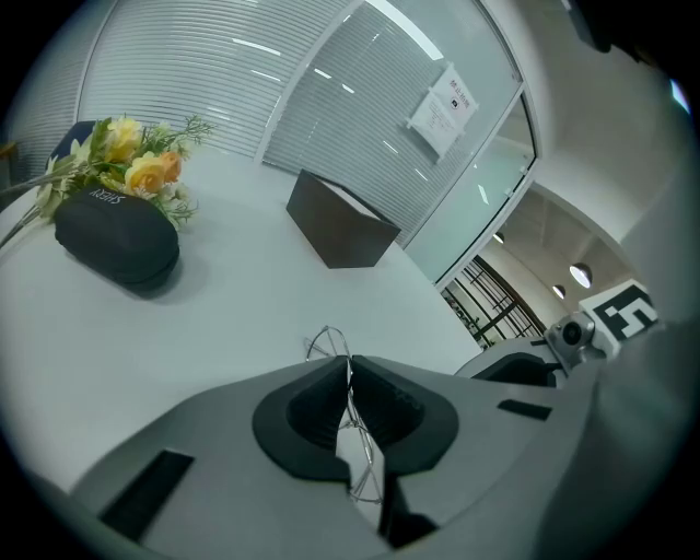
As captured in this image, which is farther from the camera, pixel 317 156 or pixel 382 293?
pixel 317 156

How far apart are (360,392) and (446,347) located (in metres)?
0.245

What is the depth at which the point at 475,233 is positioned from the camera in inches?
61.12

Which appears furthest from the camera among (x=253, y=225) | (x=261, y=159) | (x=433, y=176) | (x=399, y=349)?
(x=433, y=176)

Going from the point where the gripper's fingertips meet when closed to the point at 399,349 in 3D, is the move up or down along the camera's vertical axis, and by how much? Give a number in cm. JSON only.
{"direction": "down", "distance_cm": 4.1}

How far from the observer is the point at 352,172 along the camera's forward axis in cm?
74.3

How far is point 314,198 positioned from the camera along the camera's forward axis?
0.890 feet

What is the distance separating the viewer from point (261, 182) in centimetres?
40.2

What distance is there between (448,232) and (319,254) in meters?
1.538

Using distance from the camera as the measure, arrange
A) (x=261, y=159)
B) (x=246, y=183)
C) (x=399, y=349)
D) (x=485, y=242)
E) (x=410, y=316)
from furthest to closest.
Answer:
(x=485, y=242)
(x=261, y=159)
(x=246, y=183)
(x=410, y=316)
(x=399, y=349)

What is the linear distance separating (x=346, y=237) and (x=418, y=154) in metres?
0.916

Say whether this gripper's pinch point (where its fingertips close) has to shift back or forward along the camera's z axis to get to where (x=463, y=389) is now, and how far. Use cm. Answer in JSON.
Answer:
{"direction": "back", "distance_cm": 5.8}

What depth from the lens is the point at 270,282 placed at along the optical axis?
0.571 ft

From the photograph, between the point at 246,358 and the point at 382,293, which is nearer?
the point at 246,358

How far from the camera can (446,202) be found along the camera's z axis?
1.042 metres

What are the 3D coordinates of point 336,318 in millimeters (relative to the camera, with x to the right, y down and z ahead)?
(-15, 48, 186)

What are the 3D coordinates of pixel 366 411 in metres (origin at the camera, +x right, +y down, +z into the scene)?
(0.011, 0.083, 0.085)

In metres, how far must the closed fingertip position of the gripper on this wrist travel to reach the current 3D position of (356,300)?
0.123

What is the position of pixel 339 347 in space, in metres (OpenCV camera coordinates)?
(-0.010, 0.071, 0.159)

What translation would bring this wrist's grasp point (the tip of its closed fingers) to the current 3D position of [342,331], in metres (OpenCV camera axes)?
(-0.015, 0.007, 0.067)

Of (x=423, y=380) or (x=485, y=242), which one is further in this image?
(x=485, y=242)

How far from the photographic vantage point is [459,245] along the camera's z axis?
1601 millimetres

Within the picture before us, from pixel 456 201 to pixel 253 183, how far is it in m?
1.434

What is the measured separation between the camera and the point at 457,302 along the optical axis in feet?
7.137

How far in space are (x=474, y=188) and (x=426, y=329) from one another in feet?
4.972

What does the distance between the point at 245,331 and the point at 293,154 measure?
2.520 ft

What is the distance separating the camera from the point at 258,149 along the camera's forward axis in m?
0.521
